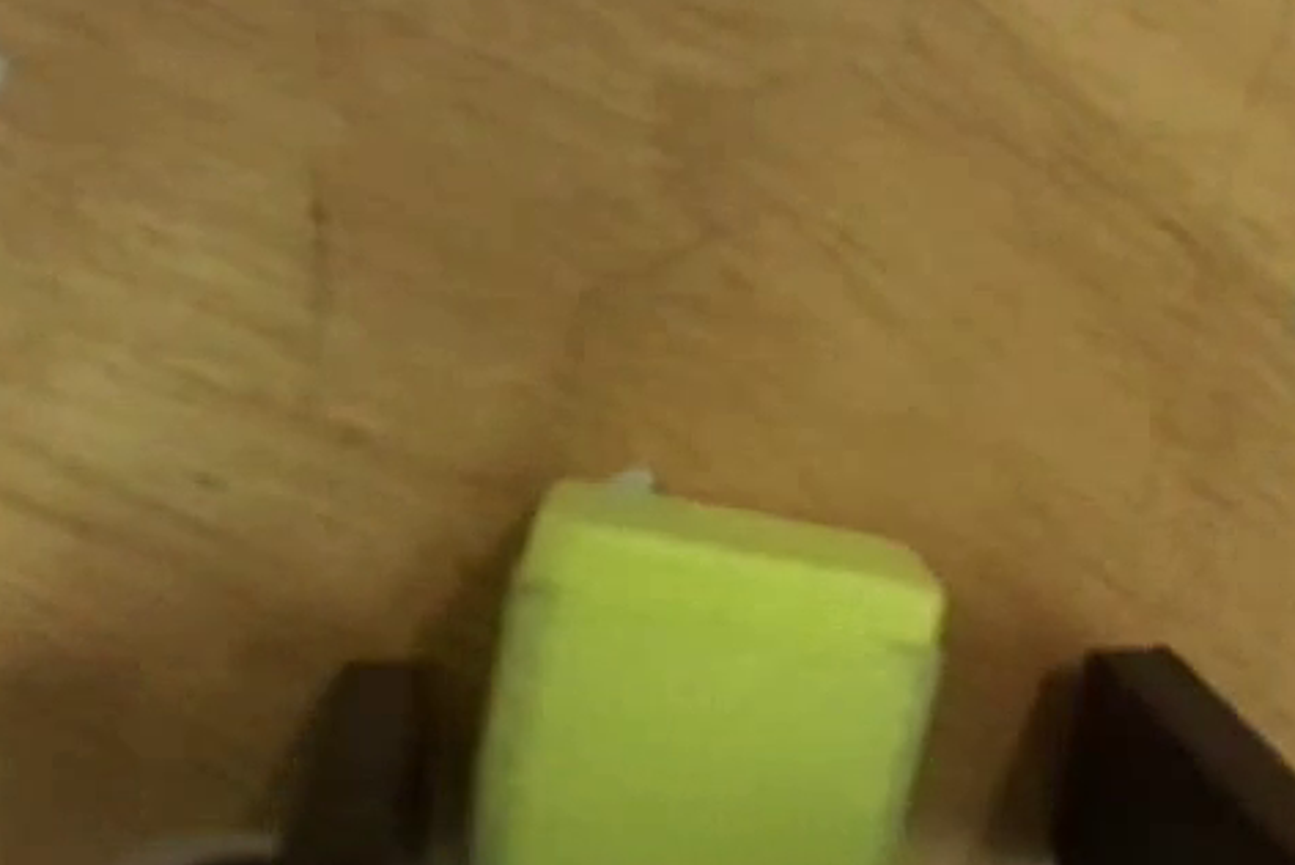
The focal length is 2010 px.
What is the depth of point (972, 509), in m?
0.173
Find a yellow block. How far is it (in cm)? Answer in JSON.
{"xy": [709, 797], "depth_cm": 15.6}
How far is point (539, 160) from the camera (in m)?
0.166
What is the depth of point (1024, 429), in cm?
17.2
